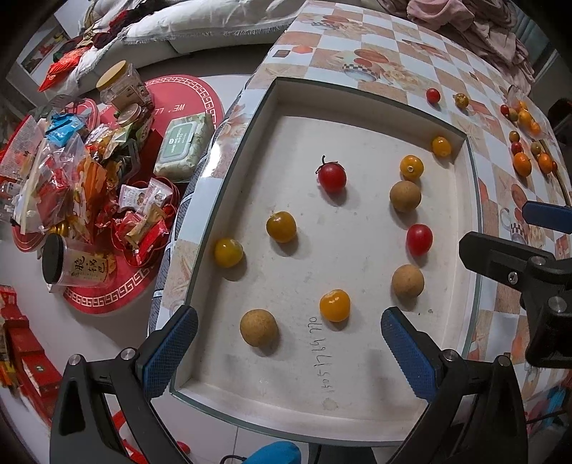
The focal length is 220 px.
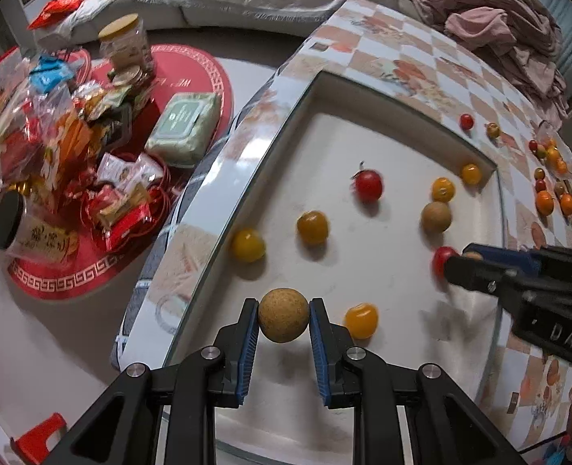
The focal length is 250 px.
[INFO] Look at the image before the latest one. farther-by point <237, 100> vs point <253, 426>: 10.4 cm
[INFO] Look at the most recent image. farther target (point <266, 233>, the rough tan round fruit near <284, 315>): Point <266, 233>
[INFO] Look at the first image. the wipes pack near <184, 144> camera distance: 35.5 cm
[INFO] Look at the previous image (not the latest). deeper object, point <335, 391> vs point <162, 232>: Point <162, 232>
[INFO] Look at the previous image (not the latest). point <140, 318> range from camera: 52.1 cm
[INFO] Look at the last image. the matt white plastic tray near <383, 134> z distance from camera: 21.5 cm
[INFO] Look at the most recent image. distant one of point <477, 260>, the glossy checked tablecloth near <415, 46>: The glossy checked tablecloth near <415, 46>
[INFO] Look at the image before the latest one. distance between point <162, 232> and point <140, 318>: 37.9 cm
